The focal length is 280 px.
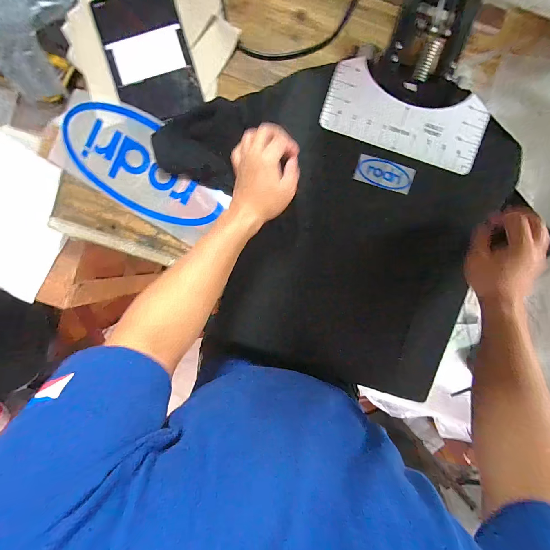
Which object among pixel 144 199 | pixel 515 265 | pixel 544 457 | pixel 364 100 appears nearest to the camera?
pixel 544 457

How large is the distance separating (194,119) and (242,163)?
243 millimetres

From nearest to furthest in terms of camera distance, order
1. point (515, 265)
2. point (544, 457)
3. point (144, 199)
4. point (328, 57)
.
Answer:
point (544, 457) → point (515, 265) → point (328, 57) → point (144, 199)

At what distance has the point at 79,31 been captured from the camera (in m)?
0.551

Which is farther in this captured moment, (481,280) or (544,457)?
(481,280)

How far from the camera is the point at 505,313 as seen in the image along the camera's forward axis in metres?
0.364

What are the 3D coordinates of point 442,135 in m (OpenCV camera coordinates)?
(0.269, -0.224, 0.450)

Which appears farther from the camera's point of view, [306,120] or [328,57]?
[328,57]

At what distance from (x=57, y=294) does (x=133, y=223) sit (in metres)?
0.294

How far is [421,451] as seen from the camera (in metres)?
1.045

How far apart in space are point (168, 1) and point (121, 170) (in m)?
0.342

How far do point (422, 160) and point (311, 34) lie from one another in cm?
36.5

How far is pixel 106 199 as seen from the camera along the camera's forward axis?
57.9 centimetres

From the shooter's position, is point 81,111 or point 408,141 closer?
point 408,141

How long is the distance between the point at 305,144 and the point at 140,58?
0.398 meters

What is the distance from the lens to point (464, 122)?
17.58 inches

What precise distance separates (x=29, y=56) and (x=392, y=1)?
0.705 m

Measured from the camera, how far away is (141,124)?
1.811 feet

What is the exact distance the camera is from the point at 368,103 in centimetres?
44.7

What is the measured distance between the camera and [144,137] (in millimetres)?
556

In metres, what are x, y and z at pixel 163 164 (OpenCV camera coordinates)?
(-0.224, -0.222, 0.564)

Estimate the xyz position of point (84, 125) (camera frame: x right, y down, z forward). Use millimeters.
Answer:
(-384, -301, 565)

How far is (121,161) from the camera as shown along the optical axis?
0.573 metres
